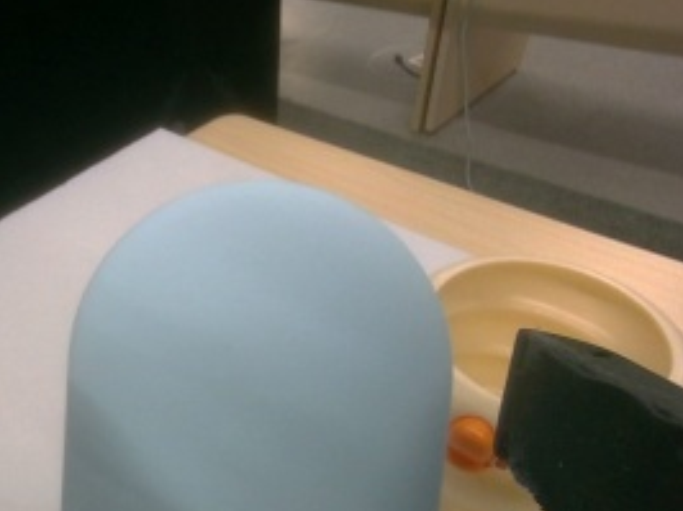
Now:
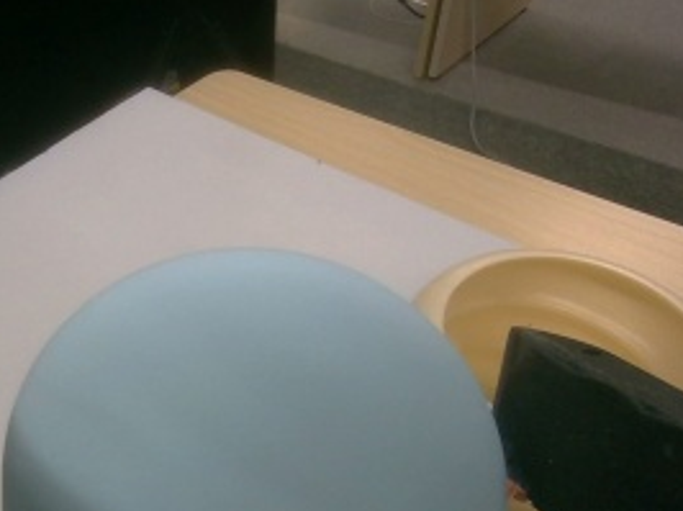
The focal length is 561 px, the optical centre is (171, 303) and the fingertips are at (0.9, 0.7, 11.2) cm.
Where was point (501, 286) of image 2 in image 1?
[485, 290]
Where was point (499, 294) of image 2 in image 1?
[483, 297]
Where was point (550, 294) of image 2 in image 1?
[529, 297]
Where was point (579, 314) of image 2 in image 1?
[555, 315]
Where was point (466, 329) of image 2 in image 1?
[454, 331]
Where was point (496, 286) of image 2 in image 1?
[480, 290]
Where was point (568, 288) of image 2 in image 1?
[544, 292]
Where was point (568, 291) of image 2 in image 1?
[544, 294]
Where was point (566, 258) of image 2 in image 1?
[541, 262]
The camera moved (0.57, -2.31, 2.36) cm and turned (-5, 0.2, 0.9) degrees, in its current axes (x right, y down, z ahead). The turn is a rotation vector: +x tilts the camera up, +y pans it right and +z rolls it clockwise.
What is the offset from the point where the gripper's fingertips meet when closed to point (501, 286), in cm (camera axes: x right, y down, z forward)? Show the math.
Same point in image 1: (485, 290)
Lens distortion: small
Corrected for the turn = (485, 290) rotated by (5, -0.2, -0.9) degrees = (484, 236)
Disparity in y = 236 - 286 = -50 px
Pixels from centre = 236 - 303 = -67 px
Depth = (focal length · move down - pixels from centre · move ahead) / disparity = (561 · (-2.31) - (-67) · 2.36) / (-50) = (-1295.91 - (-158.12)) / (-50) = -1137.79 / (-50) = 22.8 cm
Right of the camera ≈ 13.6 cm
Down from the camera ≈ -0.7 cm
From the fingertips = (right, down, depth) - fingertips = (13.6, -0.7, 22.8) - (0.9, 0.7, 11.2) = (12.7, -1.4, 11.6) cm
Between the fingers? no
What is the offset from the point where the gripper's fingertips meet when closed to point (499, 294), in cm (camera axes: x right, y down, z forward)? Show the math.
Same point in image 1: (483, 297)
Lens distortion: small
Corrected for the turn = (483, 297) rotated by (5, -0.2, -0.9) degrees = (482, 243)
Disparity in y = 243 - 294 = -51 px
Pixels from centre = 243 - 303 = -60 px
Depth = (focal length · move down - pixels from centre · move ahead) / disparity = (561 · (-2.31) - (-60) · 2.36) / (-51) = (-1295.91 - (-141.6)) / (-51) = -1154.31 / (-51) = 22.6 cm
Right of the camera = (x - centre x) · depth / focal length = (499 - 171) · 22.6 / 561 = 13.2 cm
Down from the camera = (y - centre y) · depth / focal length = (294 - 303) · 22.6 / 561 = -0.4 cm
From the fingertips = (right, down, depth) - fingertips = (13.2, -0.4, 22.6) - (0.9, 0.7, 11.2) = (12.3, -1.1, 11.4) cm
Between the fingers? no
